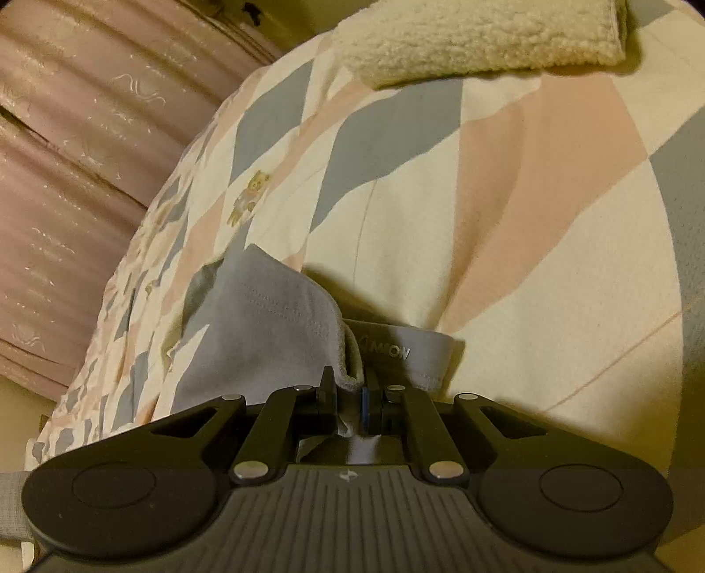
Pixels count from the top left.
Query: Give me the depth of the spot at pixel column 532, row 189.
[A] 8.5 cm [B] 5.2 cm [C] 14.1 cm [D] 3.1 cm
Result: C
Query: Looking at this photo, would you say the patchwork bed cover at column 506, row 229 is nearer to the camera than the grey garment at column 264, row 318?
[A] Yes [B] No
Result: A
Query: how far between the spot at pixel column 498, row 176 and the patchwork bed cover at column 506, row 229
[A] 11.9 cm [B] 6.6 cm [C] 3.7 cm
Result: C
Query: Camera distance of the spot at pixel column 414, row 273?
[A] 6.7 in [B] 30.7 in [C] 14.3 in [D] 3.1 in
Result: A
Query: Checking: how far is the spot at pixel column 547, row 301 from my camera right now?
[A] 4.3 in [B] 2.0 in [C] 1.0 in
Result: A
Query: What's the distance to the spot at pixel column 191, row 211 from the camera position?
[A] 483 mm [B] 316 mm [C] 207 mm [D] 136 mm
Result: A
